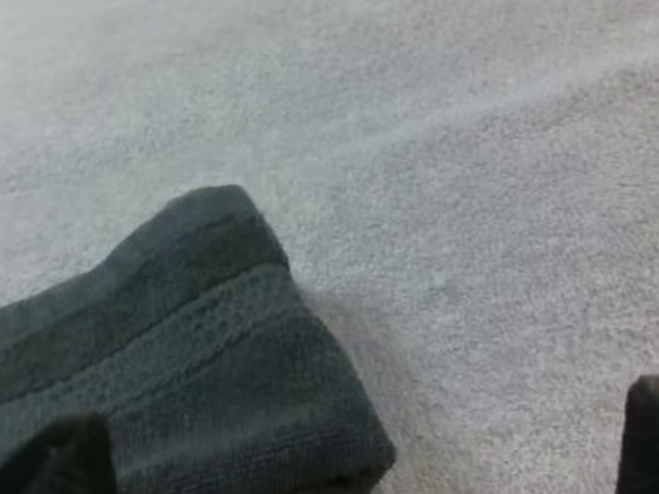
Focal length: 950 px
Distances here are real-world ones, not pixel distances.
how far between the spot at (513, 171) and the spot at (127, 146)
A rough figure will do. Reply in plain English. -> Going straight from the spot at (513, 171) to the spot at (127, 146) covers 0.20 m.
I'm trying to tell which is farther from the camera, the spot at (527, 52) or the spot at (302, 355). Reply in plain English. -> For the spot at (527, 52) versus the spot at (302, 355), the deeper object is the spot at (527, 52).
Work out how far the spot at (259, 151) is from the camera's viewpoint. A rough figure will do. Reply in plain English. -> The depth at the spot at (259, 151) is 0.48 m.
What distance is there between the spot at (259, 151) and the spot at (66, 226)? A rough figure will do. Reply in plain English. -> Going straight from the spot at (259, 151) to the spot at (66, 226) covers 0.10 m.
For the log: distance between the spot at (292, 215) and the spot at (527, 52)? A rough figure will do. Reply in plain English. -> The segment joining the spot at (292, 215) and the spot at (527, 52) has a length of 0.15 m.
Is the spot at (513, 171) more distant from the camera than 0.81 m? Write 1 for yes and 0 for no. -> 0
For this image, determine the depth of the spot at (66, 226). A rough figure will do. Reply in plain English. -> The range from the camera to the spot at (66, 226) is 0.46 m.
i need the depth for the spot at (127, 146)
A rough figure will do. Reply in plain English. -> The spot at (127, 146) has a depth from the camera of 0.50 m.
